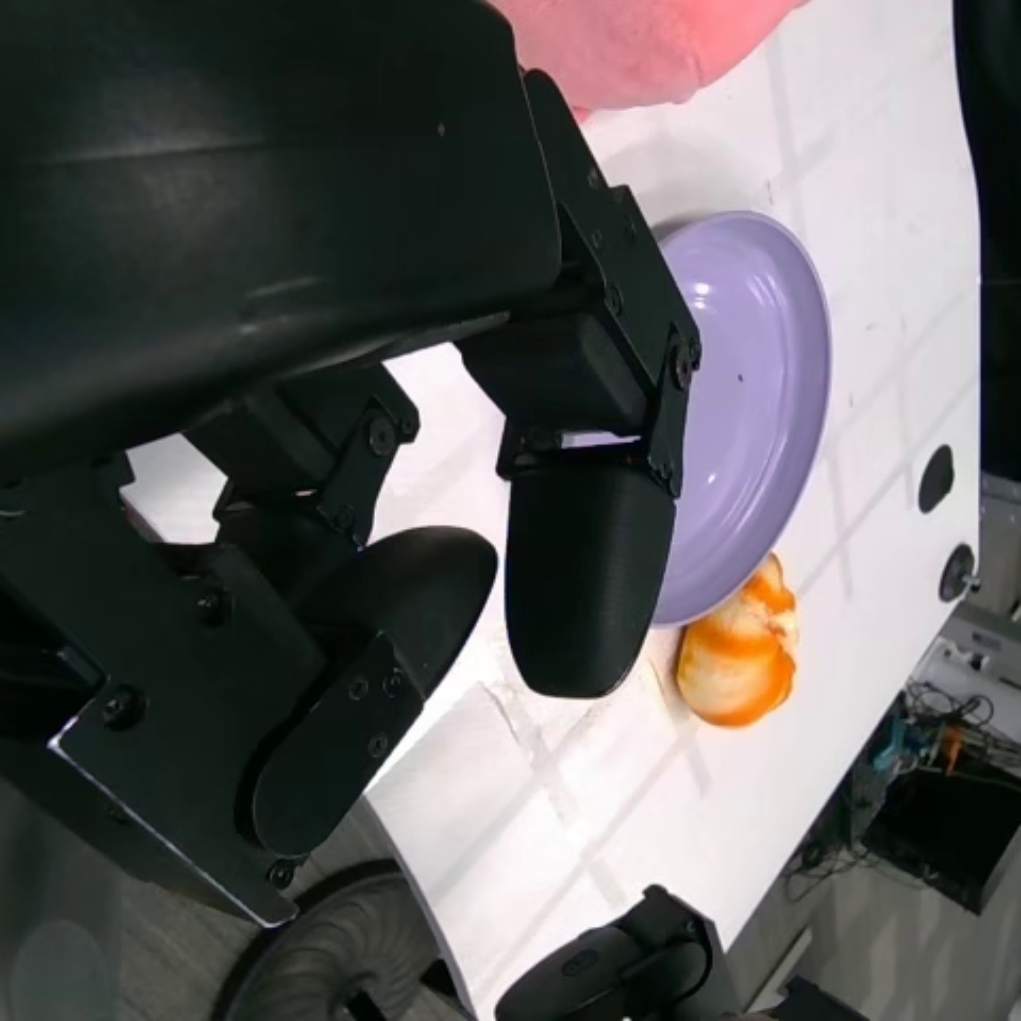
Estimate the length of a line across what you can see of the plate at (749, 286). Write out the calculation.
Actual span ~ 18.9 cm
Opposite edges: (740, 583), (748, 213)
Apparent span = sqrt((748 - 740)**2 + (583 - 213)**2) = 370 px
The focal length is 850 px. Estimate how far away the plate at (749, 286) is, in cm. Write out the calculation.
Depth = focal length * actual span / apparent span = 850 * 18.9 / 370 = 43.4 cm
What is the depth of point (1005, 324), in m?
0.890
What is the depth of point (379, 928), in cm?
136.8
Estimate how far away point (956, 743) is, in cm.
254.0
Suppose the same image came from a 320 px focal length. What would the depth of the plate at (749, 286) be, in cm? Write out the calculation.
Depth = focal length * actual span / apparent span = 320 * 18.9 / 370 = 16.3 cm
